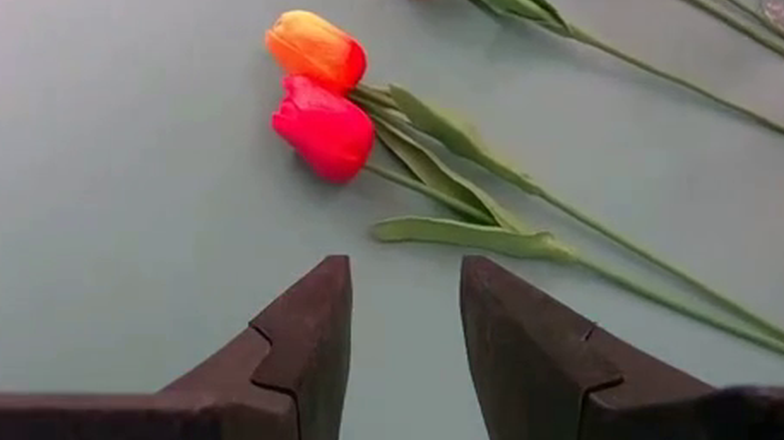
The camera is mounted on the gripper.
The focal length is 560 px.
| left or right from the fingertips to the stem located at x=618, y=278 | right |
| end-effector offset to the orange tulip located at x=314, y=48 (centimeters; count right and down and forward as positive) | (-3.1, -3.1, 14.5) |
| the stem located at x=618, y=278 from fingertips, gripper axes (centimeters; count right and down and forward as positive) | (11.6, 7.9, 14.4) |
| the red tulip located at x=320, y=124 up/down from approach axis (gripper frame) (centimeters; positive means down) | -0.3 |
